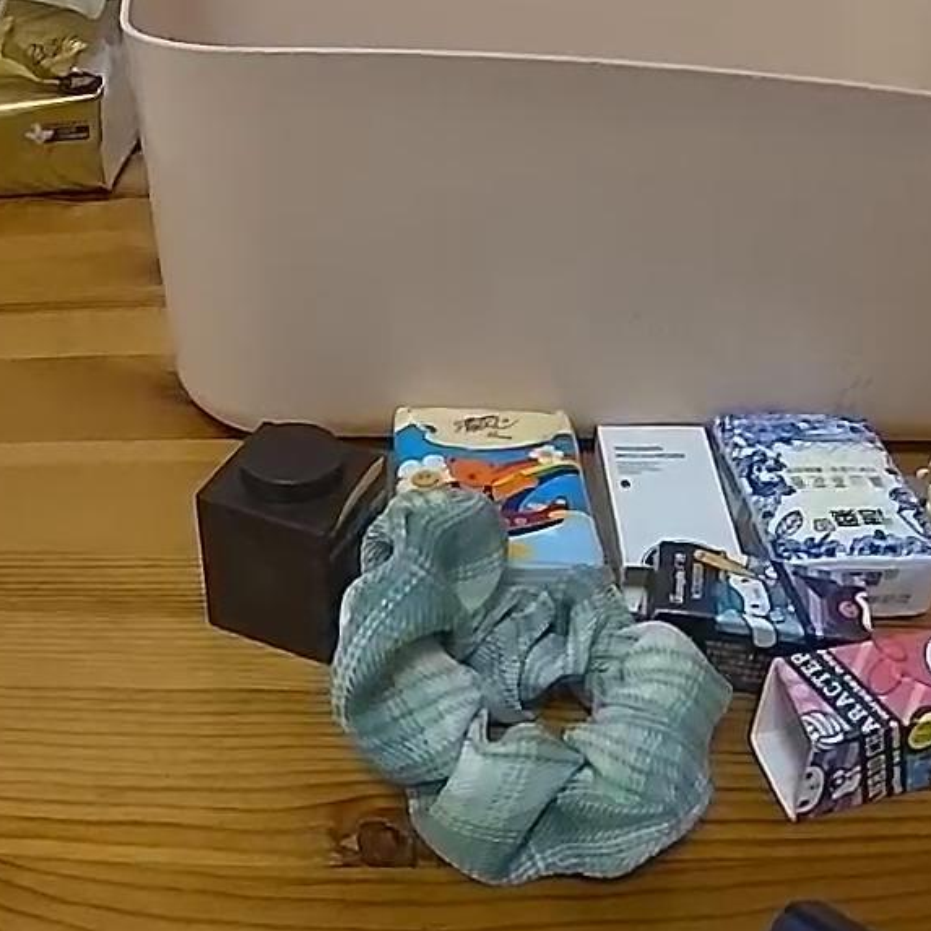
Question: Which should a helper touch first if told to work through the objects from left to right in this photo, the green scrunchie or the blue-patterned pack?
Answer: the green scrunchie

Question: Which side of the frame, right or left, holds the blue-patterned pack?
Answer: right

Question: Suppose the image is mirrored across its horizontal midline. Is the long cartoon box at 905,710 then left or right of centre?
Answer: right

